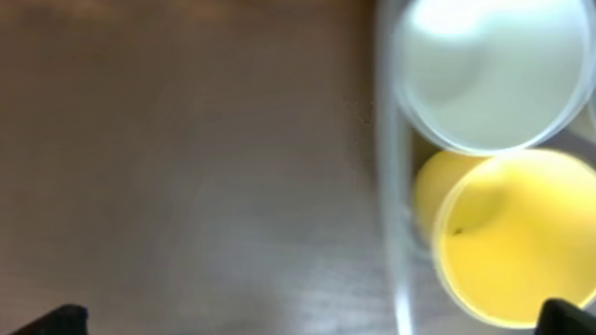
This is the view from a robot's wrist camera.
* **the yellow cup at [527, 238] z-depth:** 8.9 inches.
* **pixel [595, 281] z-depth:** 7.7 inches.
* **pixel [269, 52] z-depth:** 10.4 inches.
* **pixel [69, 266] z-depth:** 11.3 inches.
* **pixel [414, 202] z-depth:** 10.9 inches.
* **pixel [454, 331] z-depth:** 11.7 inches.
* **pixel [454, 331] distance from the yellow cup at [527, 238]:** 3.9 inches.
